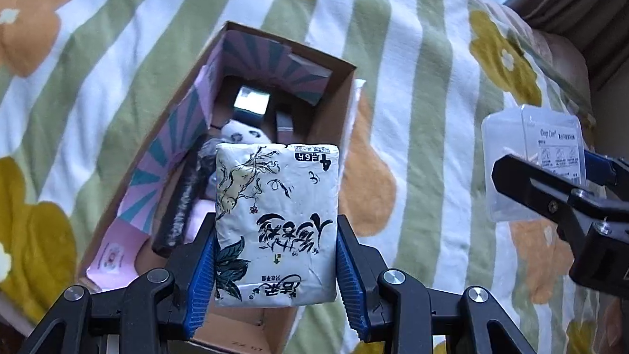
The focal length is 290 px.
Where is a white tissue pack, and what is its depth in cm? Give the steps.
Position in the image: (275, 223)
Edge pixels: (215, 224), (336, 224)
Size in the image = 336 - 215 = 121 px
Physical size ≈ 4.2 cm
Depth = focal length · physical size / size in the image = 290 · 4.2 / 121 = 10.1 cm
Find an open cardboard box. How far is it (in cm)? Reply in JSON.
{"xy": [331, 114], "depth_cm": 32.9}
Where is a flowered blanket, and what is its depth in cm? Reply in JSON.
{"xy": [135, 0], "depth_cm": 40.7}
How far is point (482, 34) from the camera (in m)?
0.521
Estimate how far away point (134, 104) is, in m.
0.351
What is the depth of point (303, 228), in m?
0.097
